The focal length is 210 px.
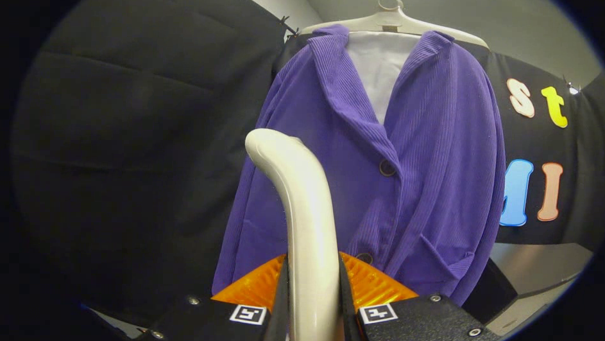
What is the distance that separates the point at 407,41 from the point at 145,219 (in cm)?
91.4

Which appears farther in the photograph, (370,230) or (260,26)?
(260,26)

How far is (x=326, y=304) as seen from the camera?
9.3 centimetres

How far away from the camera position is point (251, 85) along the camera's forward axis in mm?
870

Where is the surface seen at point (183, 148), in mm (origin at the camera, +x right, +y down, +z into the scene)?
(-427, -85, 666)

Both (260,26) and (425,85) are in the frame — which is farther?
(260,26)

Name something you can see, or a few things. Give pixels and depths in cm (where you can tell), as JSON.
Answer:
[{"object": "purple ribbed jacket", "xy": [409, 168], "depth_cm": 20.6}, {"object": "pale hanger", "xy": [390, 20]}, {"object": "garment steamer", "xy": [303, 226], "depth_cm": 12.6}]

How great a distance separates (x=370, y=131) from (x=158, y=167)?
696 millimetres

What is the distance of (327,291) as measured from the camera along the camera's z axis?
0.099m

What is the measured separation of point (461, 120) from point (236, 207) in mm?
347

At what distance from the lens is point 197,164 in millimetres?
717

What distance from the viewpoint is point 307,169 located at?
146mm

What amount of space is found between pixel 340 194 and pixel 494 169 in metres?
0.199

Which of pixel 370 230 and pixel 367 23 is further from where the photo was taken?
pixel 367 23

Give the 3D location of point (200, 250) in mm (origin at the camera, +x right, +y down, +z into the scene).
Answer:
(-430, 384, 750)

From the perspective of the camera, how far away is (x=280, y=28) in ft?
3.215

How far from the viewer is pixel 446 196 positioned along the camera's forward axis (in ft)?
0.621

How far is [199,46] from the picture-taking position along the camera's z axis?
1.924 feet
